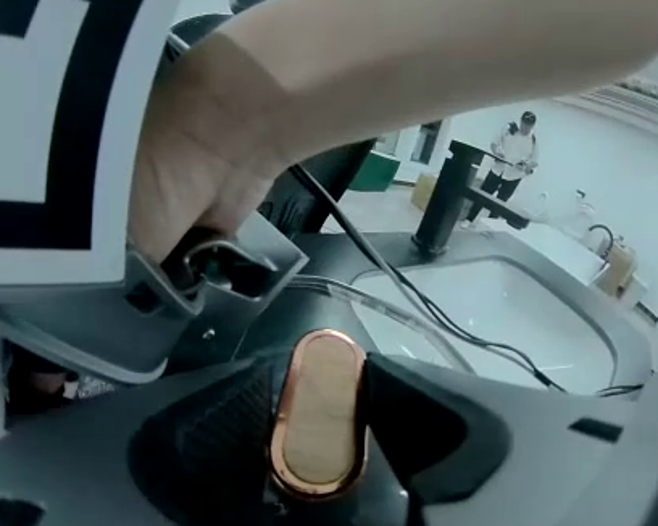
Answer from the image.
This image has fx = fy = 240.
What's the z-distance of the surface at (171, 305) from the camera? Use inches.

2.9in.

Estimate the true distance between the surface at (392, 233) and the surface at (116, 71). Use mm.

424mm.

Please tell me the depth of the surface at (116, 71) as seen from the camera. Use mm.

33mm.

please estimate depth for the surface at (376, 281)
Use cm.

30.8cm.

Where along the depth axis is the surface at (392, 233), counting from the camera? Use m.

0.425m.

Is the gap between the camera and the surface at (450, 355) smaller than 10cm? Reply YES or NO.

NO.

